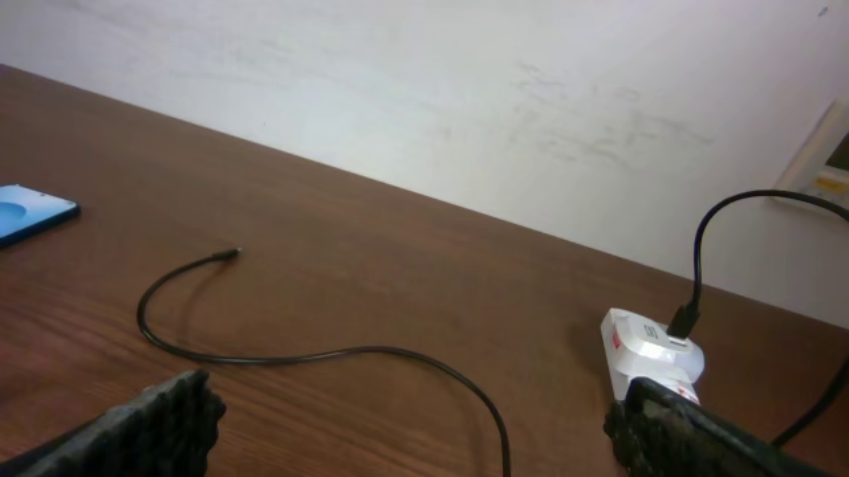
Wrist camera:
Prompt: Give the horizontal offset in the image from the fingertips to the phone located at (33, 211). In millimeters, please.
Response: Left 343 millimeters

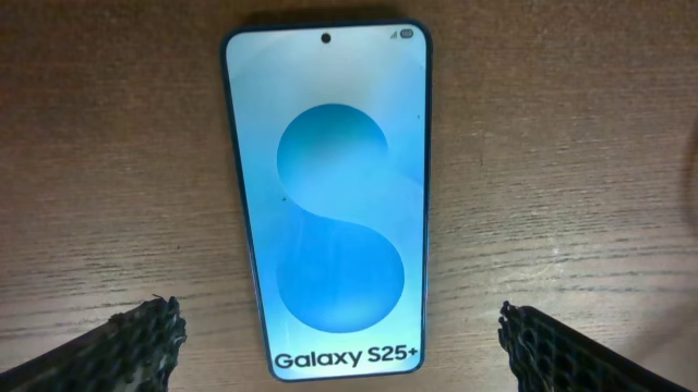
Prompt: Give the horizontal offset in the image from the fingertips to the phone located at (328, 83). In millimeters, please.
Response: Left 7 millimeters

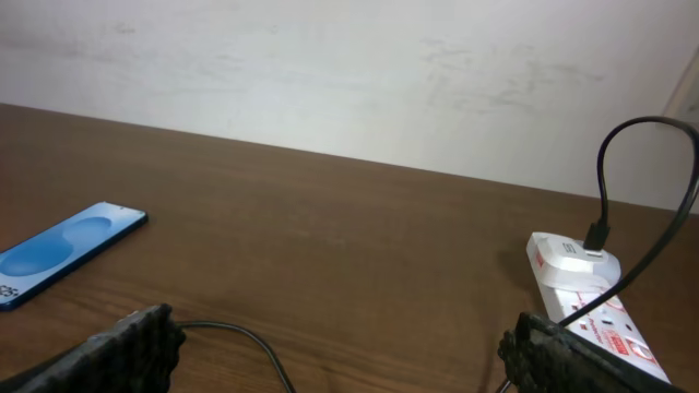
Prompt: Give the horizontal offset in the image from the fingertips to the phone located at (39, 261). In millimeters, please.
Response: Left 295 millimeters

